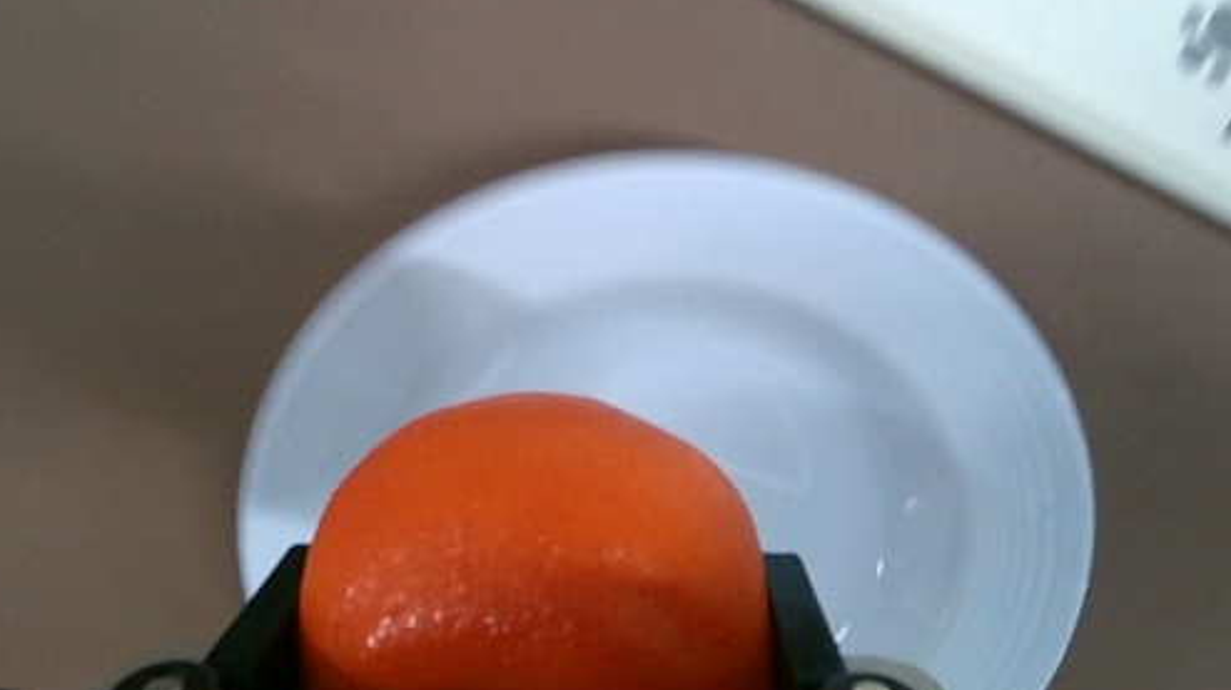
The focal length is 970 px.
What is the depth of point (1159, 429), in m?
0.267
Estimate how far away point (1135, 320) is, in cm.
25.8
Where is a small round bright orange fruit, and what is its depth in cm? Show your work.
Pixel: (532, 614)
Edges: (300, 620), (768, 620)
Apparent size = 768 - 300 = 468 px
Real size ~ 6.4 cm
Depth = focal length * real size / apparent size = 970 * 6.4 / 468 = 13.3 cm
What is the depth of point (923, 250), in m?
0.230
